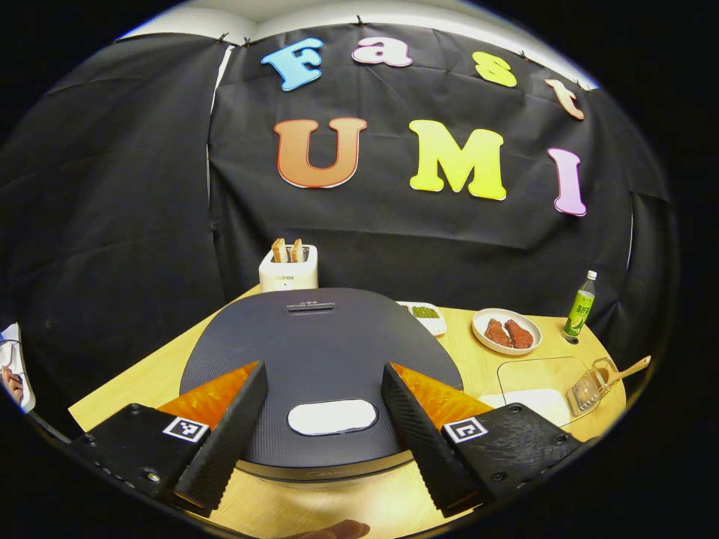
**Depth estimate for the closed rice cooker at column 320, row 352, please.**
165 mm

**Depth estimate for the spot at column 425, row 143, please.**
612 mm

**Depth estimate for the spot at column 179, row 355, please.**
325 mm

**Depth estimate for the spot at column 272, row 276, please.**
429 mm

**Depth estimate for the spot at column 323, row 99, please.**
590 mm

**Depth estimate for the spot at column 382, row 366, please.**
154 mm

